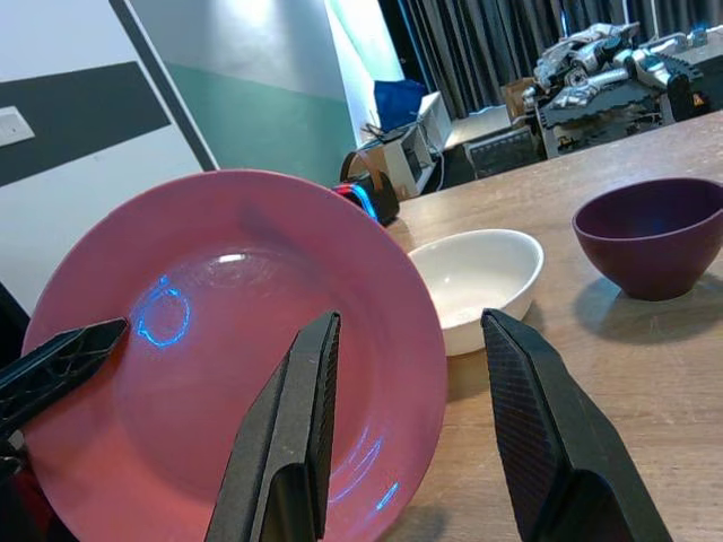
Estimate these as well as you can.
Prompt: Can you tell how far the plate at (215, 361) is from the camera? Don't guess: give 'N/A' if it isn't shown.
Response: About 207 mm from the camera.

